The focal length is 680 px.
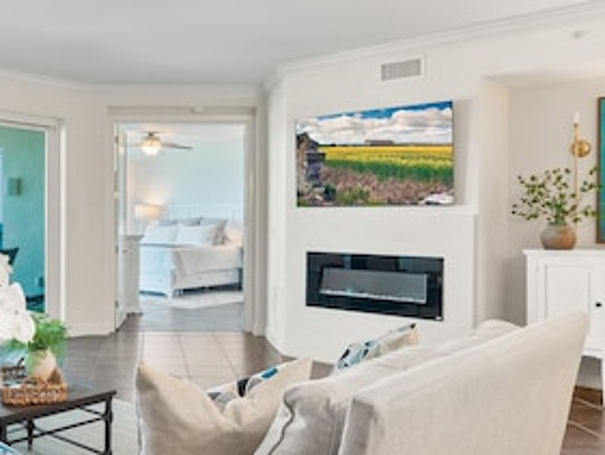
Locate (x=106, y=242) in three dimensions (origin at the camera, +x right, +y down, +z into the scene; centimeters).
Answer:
(-205, 16, 681)

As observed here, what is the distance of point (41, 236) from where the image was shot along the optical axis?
6.53 meters

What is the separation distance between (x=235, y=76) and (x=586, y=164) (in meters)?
3.04

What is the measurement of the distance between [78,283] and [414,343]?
17.2 ft

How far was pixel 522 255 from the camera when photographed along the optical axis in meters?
5.63

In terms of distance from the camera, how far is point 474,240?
5260mm

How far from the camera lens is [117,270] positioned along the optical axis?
274 inches

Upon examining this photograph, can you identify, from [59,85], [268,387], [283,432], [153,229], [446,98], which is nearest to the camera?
[283,432]

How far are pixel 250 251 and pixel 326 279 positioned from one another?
1415mm

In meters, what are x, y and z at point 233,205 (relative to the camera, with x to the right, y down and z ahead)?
(-1.25, -0.37, 11.81)

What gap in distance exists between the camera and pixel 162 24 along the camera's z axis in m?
4.74

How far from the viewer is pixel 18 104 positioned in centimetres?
613

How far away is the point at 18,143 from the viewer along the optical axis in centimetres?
635

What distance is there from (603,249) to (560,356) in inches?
141

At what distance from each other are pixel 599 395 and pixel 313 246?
232 cm

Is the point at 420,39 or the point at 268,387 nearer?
the point at 268,387

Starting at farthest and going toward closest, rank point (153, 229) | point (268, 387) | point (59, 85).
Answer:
point (153, 229) > point (59, 85) > point (268, 387)

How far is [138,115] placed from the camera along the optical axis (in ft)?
22.4

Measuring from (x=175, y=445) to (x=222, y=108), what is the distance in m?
5.78

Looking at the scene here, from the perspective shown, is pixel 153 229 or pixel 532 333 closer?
pixel 532 333

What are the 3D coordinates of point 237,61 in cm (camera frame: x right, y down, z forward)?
(-59, -145, 592)

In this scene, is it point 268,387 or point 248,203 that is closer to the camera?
point 268,387

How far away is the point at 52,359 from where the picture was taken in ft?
9.60
